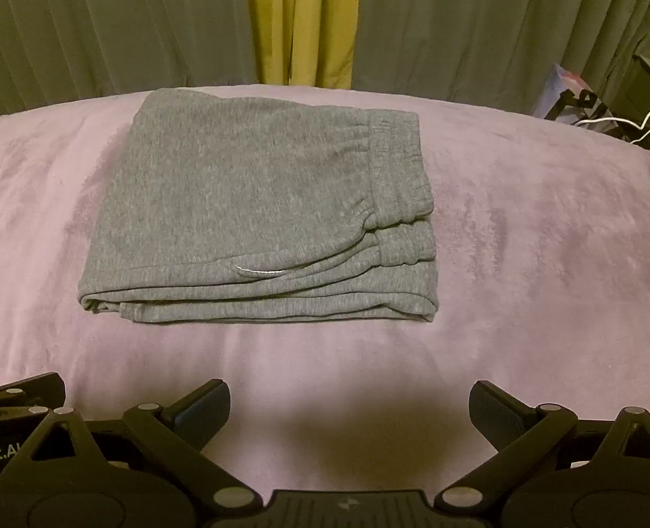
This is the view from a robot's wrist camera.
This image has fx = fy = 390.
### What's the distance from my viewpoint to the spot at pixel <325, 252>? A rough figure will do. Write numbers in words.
twenty-eight centimetres

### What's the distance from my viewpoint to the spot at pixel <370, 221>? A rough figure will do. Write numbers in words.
twenty-nine centimetres

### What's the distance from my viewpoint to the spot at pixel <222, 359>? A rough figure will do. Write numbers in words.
twenty-eight centimetres

